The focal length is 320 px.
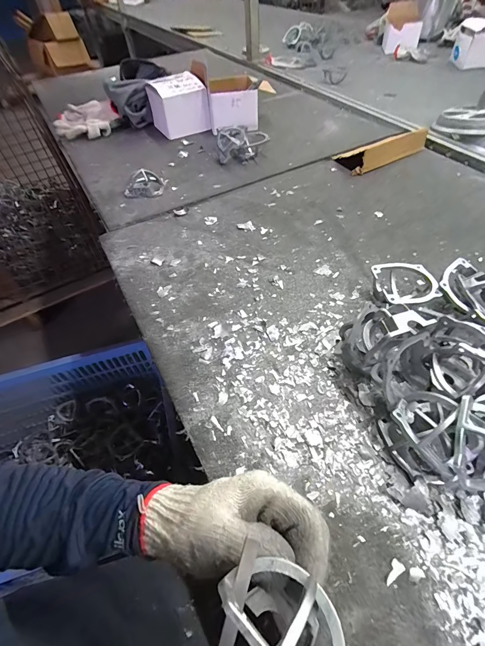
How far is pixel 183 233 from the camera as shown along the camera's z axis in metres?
0.635

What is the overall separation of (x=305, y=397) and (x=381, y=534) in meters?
0.155

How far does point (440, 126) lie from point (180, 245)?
771 millimetres

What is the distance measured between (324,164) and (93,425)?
0.978 meters

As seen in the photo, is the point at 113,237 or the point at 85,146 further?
the point at 85,146

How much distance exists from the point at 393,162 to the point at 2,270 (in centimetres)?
147.9

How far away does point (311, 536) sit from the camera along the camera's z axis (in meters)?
0.225

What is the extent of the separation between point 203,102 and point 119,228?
0.551 meters

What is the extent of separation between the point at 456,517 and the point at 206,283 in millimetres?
441

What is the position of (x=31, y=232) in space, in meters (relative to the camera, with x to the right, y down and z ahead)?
(-0.967, -0.416, 1.459)

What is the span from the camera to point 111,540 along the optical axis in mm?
277

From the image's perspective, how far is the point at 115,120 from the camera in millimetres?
991

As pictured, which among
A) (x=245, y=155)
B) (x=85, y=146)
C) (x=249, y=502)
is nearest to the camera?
(x=249, y=502)

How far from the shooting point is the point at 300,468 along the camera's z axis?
0.346m

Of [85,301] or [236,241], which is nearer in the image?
[236,241]

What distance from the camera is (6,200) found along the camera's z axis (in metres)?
1.524

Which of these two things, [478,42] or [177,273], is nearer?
[177,273]

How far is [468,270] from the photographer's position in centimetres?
46.9

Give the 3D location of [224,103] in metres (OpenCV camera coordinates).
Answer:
(-0.050, -0.614, 0.887)

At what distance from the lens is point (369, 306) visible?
0.395 m

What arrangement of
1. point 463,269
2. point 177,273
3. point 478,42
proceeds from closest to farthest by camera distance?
point 463,269 < point 177,273 < point 478,42

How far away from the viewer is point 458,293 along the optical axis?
19.05 inches

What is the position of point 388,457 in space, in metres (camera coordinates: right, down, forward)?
(0.159, 0.146, 0.345)
